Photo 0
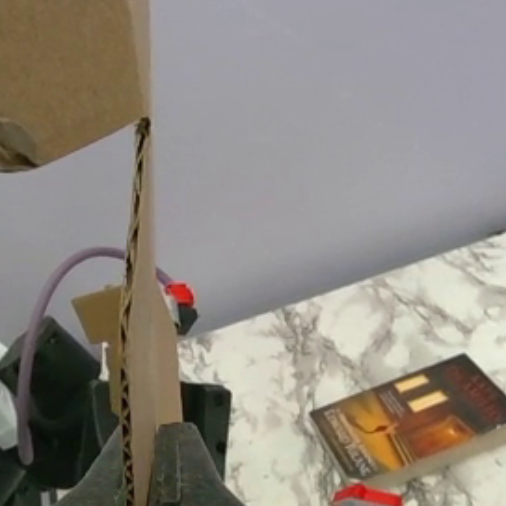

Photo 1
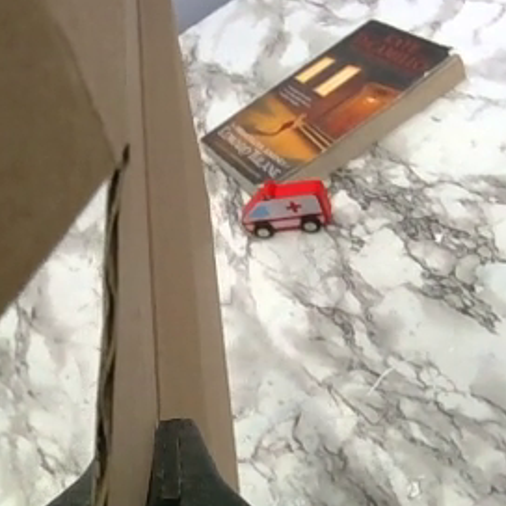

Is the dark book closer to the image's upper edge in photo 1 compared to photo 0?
Yes
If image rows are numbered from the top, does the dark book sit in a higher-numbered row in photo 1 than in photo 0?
No
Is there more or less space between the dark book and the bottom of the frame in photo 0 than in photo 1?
Less
